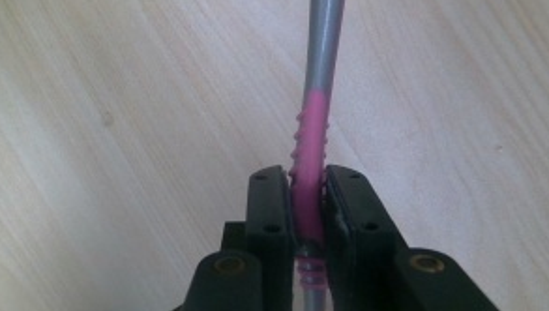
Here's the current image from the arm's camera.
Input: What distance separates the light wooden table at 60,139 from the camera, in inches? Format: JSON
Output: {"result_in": 6.9}
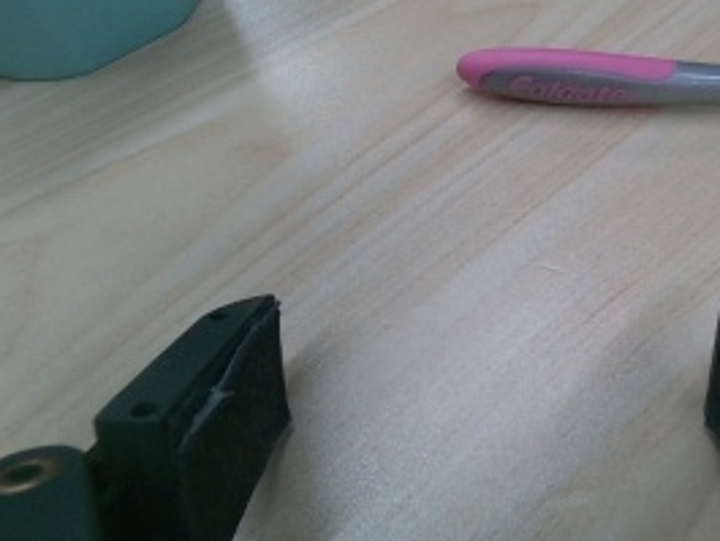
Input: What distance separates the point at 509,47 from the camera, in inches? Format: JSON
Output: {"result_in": 5.9}
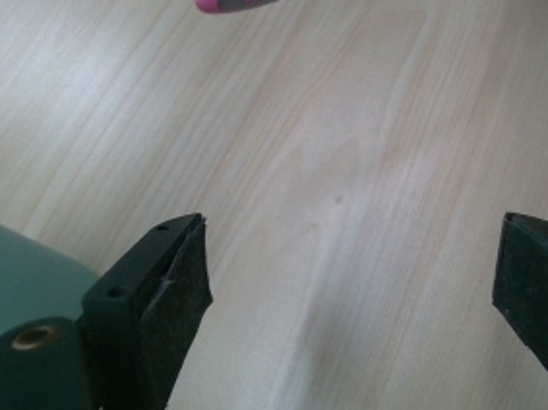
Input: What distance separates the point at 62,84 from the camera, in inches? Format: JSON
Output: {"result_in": 9.3}
